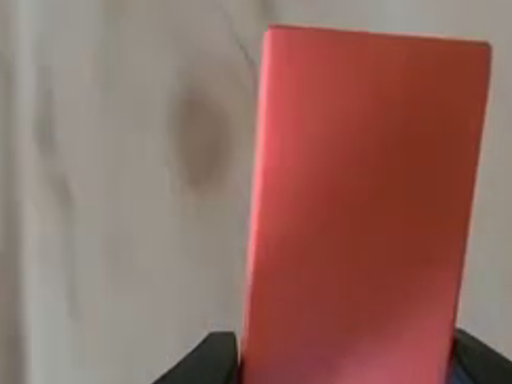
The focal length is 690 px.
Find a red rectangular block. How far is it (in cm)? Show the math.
Position in the image: (373, 98)
Edges: (251, 239), (461, 257)
Span in pixels = sqrt((461 - 251)^2 + (257 - 239)^2) = 211 px
Real span: about 2.7 cm
Distance = focal length * real span / span in pixels = 690 * 2.7 / 211 = 8.8 cm
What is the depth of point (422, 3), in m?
0.197
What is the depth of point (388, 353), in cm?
9.1
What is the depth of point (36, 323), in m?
0.206
